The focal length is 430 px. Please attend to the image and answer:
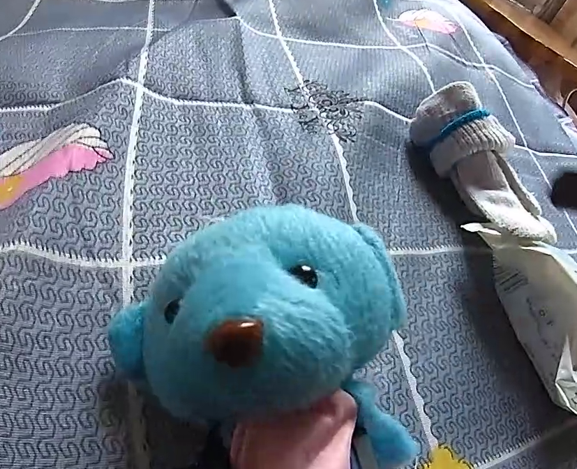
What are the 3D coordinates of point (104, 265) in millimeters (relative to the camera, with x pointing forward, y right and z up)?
(145, -67, -9)

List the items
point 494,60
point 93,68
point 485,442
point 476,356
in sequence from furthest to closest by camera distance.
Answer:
point 494,60, point 93,68, point 476,356, point 485,442

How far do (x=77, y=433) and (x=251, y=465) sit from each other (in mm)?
58

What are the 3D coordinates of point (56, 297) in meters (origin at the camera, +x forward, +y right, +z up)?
(0.131, -0.079, -0.018)

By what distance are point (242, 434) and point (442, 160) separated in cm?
19.6

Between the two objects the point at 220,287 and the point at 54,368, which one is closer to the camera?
the point at 220,287

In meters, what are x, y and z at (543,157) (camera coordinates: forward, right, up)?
(0.333, 0.225, 0.080)

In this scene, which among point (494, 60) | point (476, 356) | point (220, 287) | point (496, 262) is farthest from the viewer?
point (494, 60)

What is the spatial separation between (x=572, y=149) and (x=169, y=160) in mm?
381

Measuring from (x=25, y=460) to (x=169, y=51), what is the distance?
22.5 centimetres

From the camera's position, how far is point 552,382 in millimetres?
165

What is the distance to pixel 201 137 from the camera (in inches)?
8.12

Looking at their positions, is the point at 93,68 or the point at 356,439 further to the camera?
the point at 93,68

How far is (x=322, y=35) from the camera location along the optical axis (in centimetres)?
32.7

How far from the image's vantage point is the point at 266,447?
0.092m

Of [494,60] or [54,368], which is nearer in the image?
[54,368]

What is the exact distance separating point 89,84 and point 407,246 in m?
0.188

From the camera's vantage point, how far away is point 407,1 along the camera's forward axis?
15.51 inches

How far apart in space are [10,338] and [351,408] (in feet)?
0.359

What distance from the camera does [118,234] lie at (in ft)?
0.511

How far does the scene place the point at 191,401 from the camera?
9.0 cm

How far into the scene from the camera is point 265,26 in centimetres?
30.2

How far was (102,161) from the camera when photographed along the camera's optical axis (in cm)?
17.2
